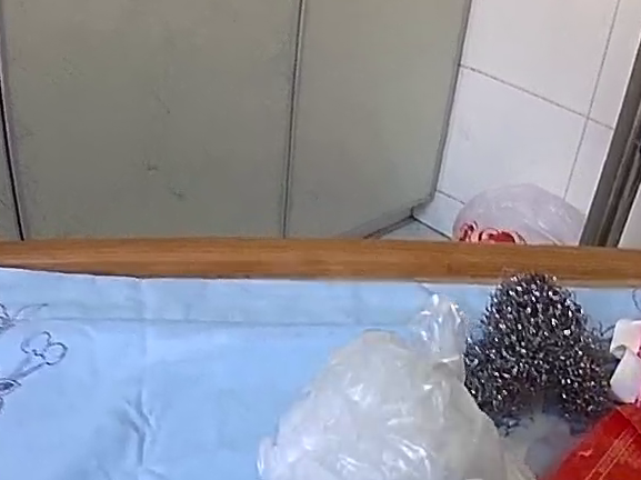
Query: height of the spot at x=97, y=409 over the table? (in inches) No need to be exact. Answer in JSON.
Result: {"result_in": 0}
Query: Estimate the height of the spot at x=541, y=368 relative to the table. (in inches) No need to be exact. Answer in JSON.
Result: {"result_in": 1}
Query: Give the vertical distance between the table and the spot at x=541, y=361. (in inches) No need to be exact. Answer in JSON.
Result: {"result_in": 1}
